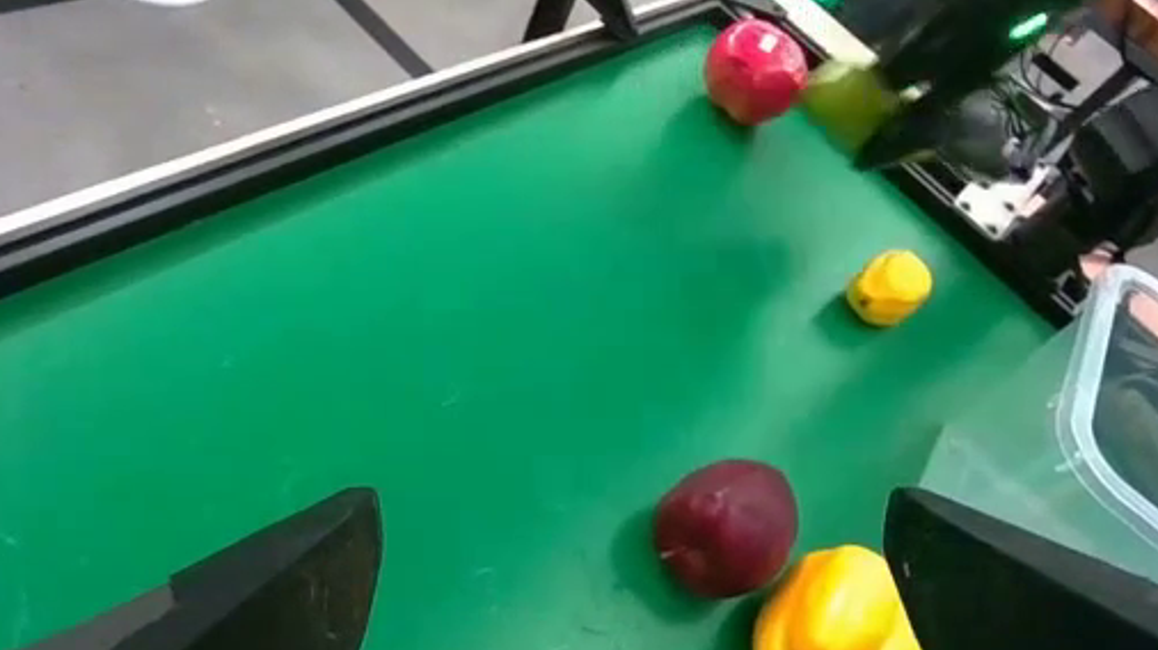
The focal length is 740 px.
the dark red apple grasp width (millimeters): 69
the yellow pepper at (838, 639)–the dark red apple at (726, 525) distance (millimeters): 69
